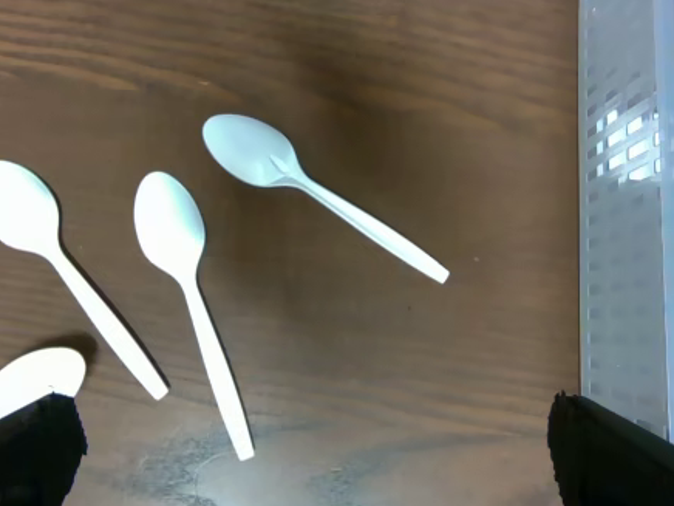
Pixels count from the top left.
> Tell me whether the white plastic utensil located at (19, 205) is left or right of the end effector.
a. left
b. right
a
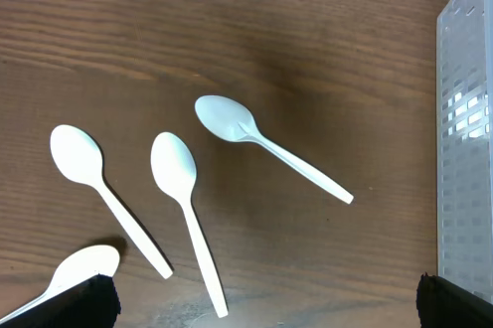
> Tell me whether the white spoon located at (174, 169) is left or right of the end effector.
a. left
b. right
a
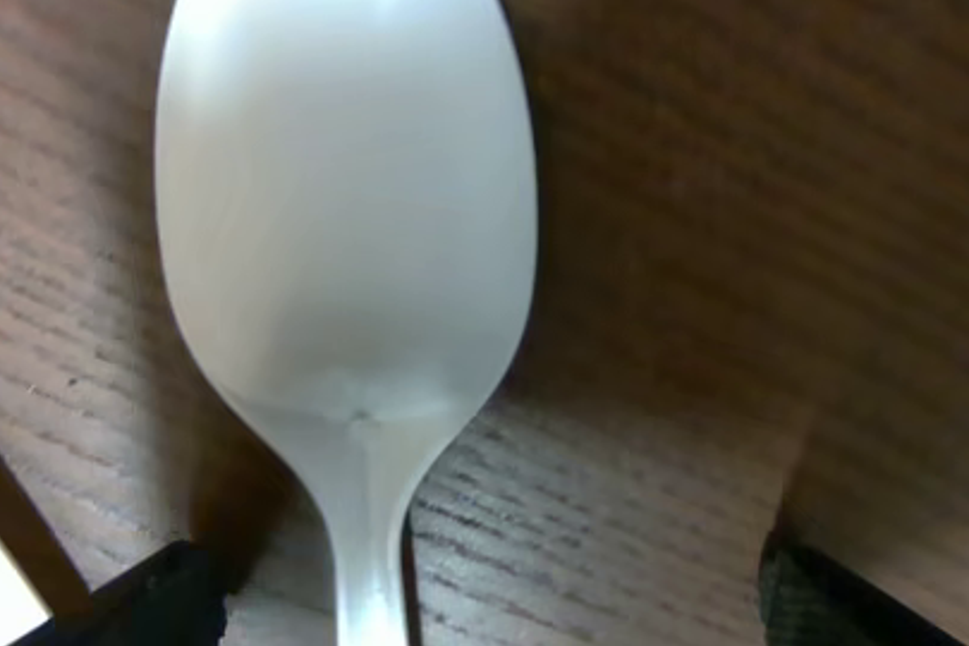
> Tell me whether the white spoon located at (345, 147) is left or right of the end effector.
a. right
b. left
b
